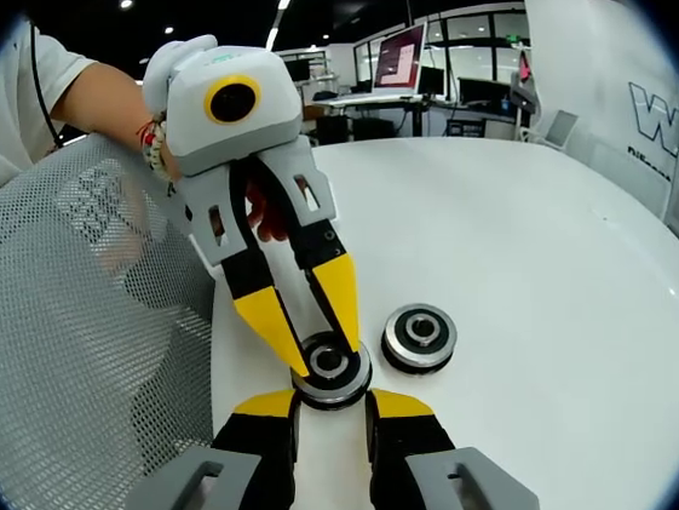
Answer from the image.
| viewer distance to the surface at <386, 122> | 225 cm |
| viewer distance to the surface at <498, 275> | 19 cm |
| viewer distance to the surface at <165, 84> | 9 cm |
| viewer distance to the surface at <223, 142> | 12 cm |
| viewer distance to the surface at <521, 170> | 43 cm |
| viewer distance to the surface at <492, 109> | 181 cm |
